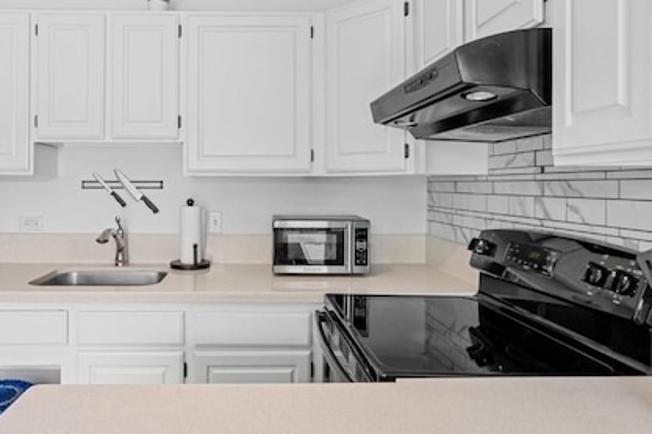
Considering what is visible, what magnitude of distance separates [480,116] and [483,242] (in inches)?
19.9

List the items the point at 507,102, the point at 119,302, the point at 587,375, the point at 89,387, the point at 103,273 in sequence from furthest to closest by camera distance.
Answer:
the point at 103,273 → the point at 119,302 → the point at 507,102 → the point at 587,375 → the point at 89,387

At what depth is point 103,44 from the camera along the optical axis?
2159mm

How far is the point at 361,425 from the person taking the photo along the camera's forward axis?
31.1 inches

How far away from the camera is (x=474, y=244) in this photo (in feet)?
6.15

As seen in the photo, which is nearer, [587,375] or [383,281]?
[587,375]

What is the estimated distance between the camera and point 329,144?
2.31 metres

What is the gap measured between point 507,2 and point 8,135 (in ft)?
6.84

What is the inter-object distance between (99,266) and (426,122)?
1722mm

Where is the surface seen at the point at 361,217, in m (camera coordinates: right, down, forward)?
(0.17, 0.00, 2.57)

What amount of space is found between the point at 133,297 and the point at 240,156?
0.78m

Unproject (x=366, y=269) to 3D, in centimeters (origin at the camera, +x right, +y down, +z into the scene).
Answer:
(17, 23, 233)

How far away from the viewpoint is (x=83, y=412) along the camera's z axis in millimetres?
778

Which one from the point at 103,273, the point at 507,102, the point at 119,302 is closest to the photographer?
the point at 507,102

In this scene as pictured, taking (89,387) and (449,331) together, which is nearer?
(89,387)

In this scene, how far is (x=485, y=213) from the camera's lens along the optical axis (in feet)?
6.99

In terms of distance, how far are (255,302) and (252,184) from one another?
30.8 inches

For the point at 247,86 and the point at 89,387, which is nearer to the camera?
the point at 89,387

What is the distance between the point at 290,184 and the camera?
2.62 meters

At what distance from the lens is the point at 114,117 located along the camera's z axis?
2196mm

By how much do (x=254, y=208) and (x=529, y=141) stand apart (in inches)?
53.3

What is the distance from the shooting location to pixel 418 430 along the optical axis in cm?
79

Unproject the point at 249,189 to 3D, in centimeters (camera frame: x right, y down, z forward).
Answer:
(-41, -15, 259)
